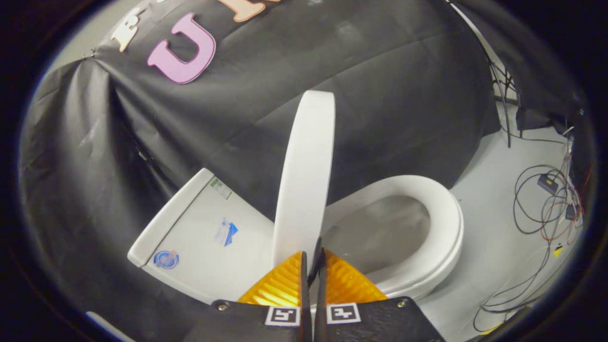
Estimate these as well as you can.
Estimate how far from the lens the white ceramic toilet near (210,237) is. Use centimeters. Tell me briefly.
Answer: 36.3 cm from the camera.
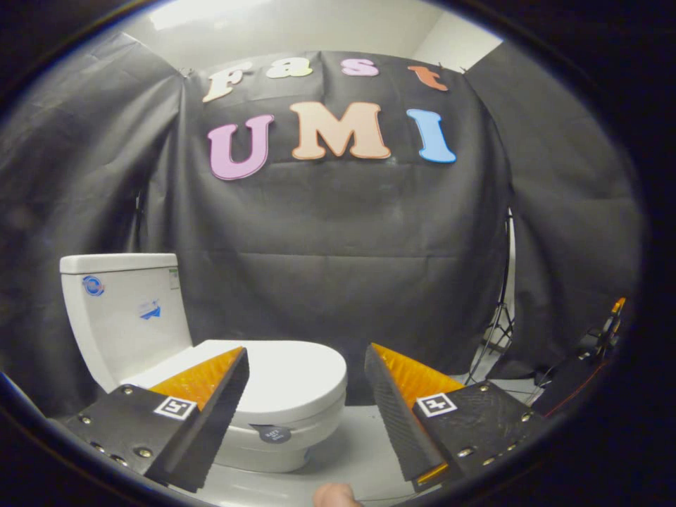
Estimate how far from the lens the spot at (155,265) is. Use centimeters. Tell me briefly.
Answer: 46.6 cm from the camera.
